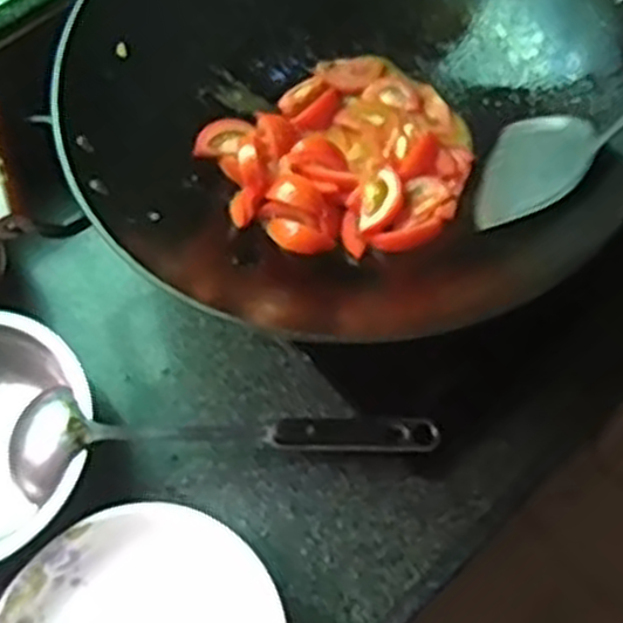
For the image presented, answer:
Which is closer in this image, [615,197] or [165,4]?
[615,197]

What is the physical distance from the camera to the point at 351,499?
2.355ft

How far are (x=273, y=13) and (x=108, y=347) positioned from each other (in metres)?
0.33

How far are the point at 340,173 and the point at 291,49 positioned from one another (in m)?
0.16

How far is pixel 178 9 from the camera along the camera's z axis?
0.79m

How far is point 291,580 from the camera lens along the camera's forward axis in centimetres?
70.0

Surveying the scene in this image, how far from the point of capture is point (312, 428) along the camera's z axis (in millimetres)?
710

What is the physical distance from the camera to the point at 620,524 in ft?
5.02

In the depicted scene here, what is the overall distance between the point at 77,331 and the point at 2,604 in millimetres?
227

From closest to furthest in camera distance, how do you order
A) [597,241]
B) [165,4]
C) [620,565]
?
1. [597,241]
2. [165,4]
3. [620,565]

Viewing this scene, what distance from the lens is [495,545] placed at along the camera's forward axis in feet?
4.97

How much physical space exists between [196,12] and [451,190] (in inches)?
11.16

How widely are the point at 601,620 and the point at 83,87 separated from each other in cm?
121.5

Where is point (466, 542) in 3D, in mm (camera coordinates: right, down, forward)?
(116, 170, 699)

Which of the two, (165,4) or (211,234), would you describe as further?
(165,4)

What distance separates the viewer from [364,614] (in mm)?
685

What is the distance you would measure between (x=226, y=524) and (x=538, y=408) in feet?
0.86

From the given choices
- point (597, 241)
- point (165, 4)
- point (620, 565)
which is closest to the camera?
point (597, 241)

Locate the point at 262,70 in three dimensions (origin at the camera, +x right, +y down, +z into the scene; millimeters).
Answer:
(-44, -218, 808)

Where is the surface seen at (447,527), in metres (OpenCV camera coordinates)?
(0.102, 0.158, 0.697)

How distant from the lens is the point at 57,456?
0.71 metres

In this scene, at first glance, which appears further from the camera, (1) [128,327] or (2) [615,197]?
(1) [128,327]

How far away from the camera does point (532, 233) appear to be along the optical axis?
0.68 meters
